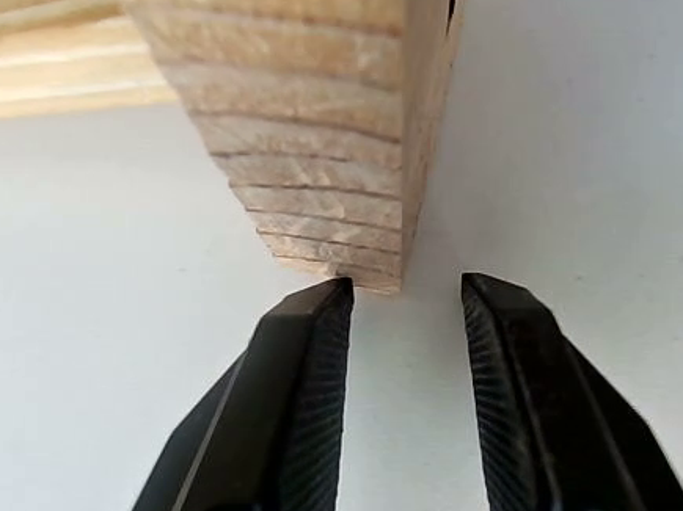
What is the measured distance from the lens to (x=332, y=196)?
0.072 m

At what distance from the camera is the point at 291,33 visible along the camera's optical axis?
52 mm

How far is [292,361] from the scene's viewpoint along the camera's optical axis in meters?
0.067

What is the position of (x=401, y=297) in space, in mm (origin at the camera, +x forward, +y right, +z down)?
(102, 13, 9)

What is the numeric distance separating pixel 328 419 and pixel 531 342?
0.108 ft

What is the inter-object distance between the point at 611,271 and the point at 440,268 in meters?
0.036

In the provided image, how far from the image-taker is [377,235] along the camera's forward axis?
0.081 metres

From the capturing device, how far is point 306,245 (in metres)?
0.090

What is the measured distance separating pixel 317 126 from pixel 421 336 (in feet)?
0.175

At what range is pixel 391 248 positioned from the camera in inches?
3.31

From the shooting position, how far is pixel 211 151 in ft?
0.225

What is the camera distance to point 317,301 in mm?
78

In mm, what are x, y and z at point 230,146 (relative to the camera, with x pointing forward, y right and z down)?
(67, -15, -15)

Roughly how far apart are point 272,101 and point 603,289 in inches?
3.03

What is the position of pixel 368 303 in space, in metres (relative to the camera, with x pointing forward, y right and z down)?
(0.102, 0.006, 0.010)

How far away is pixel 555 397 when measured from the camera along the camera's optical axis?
5.8cm

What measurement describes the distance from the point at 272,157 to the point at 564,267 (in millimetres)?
66
